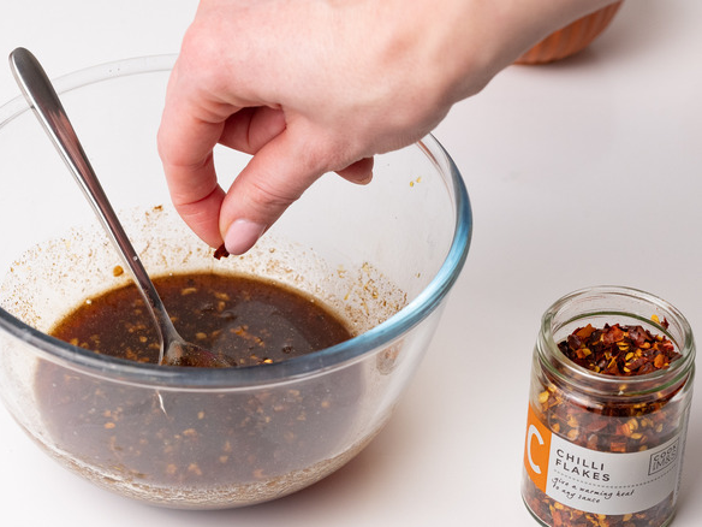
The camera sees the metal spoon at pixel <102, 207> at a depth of 0.67m.
